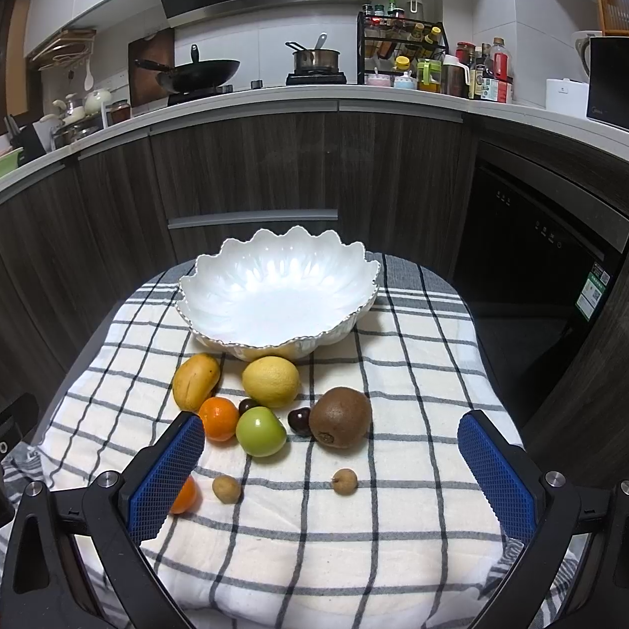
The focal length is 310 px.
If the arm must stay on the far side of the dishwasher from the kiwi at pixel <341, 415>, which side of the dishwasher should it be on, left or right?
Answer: right
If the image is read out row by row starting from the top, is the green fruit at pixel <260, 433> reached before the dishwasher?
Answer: no
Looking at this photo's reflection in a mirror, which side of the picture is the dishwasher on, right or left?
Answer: left
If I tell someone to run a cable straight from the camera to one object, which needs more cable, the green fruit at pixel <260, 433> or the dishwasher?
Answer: the dishwasher
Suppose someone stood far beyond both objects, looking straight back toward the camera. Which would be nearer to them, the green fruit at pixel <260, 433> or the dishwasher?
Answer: the dishwasher
